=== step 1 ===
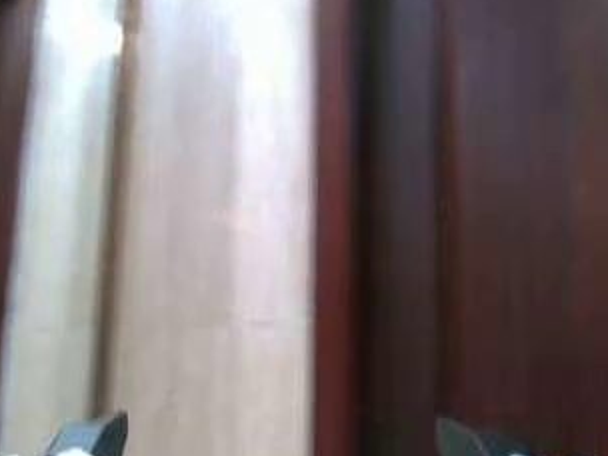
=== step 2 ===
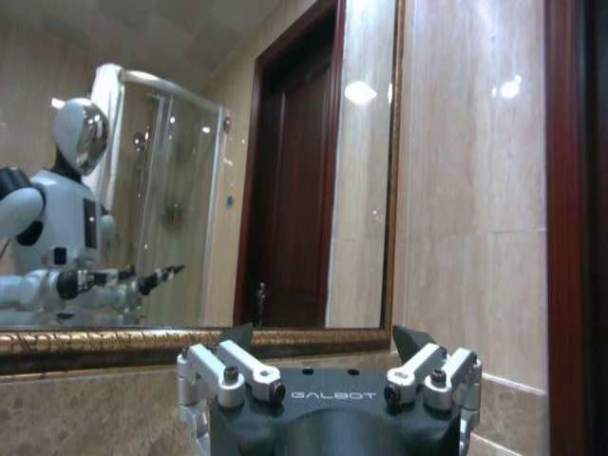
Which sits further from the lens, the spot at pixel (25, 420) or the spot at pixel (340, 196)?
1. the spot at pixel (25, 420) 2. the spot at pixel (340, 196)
2

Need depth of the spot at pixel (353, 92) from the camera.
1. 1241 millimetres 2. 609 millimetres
1

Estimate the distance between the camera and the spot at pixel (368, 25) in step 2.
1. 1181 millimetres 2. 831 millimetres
1

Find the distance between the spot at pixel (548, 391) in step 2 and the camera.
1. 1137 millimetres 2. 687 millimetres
2

